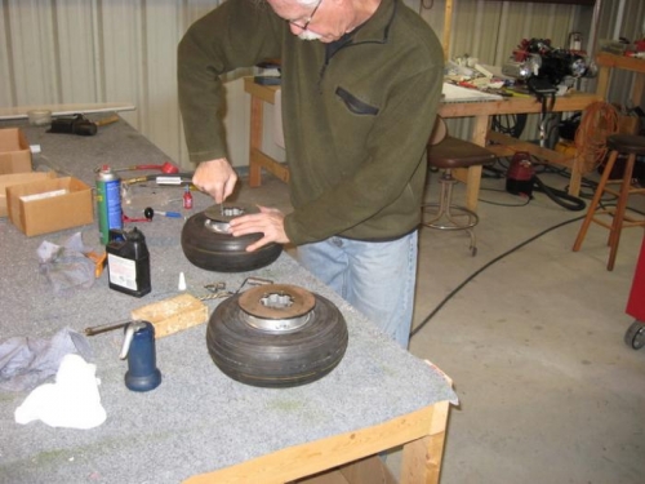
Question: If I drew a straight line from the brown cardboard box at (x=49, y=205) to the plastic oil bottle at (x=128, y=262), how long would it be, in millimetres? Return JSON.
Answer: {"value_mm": 609}

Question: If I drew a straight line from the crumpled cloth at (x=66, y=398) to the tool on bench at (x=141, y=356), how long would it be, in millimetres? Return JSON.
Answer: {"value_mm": 205}

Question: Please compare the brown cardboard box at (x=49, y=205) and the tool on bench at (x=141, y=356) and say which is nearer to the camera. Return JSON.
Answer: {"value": "tool on bench"}

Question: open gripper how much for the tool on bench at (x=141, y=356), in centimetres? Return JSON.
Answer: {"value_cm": 8.6}

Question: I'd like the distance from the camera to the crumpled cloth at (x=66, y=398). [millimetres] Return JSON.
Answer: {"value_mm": 2478}

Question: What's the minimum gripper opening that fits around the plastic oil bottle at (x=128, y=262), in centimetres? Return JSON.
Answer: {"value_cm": 12.0}

